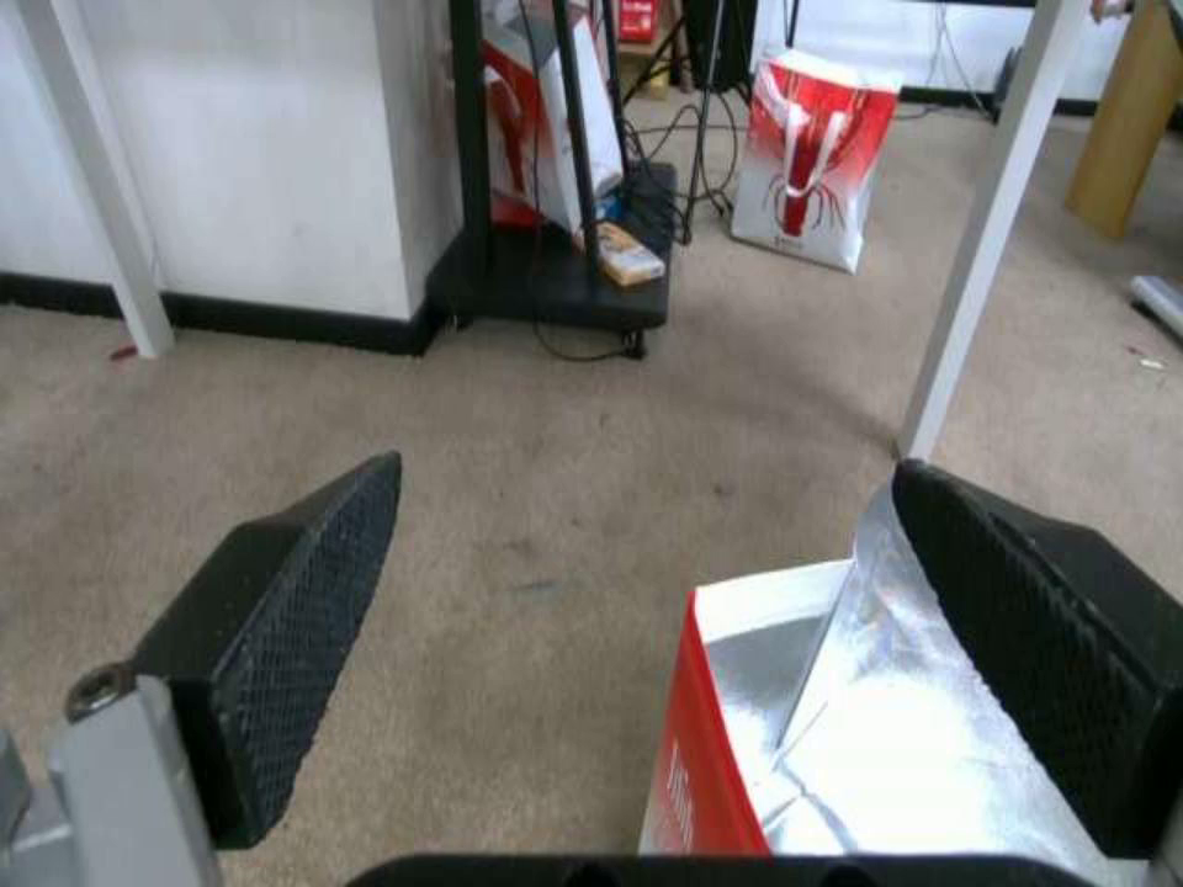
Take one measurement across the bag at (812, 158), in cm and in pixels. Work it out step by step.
Physical size ≈ 26.4 cm
Opposite edges: (747, 143), (872, 173)
Apparent size = √((872 − 747)² + (173 − 143)²) = 129 px
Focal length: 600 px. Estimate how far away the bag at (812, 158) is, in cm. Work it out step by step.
Depth = focal length × physical size ÷ apparent size = 600 × 26.4 ÷ 129 = 122.8 cm
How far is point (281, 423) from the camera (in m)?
0.875
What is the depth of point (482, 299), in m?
1.015
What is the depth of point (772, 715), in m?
0.331
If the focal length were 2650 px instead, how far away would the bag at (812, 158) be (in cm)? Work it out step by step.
Depth = focal length × physical size ÷ apparent size = 2650 × 26.4 ÷ 129 = 542.3 cm
